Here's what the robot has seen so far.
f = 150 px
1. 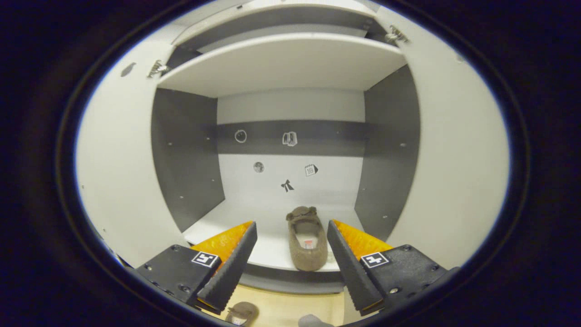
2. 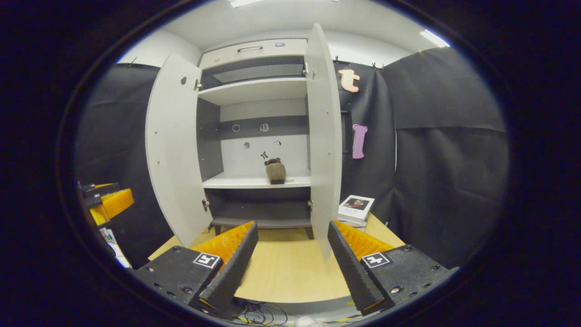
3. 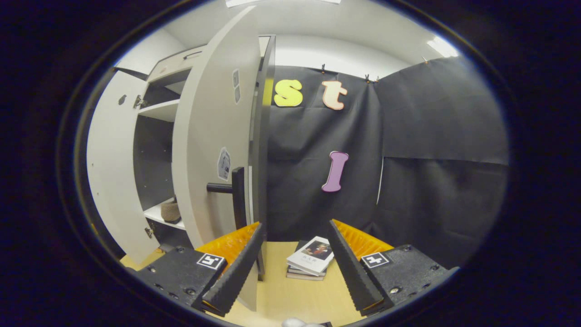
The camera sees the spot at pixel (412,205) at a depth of 59.9 centimeters.
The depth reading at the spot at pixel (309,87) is 88.2 centimeters.
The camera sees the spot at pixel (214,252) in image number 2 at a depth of 7.9 centimeters.
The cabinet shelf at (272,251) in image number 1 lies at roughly 28.1 centimeters from the camera.
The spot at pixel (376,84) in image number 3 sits 83.6 centimeters from the camera.
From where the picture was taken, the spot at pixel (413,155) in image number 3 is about 60.9 centimeters away.
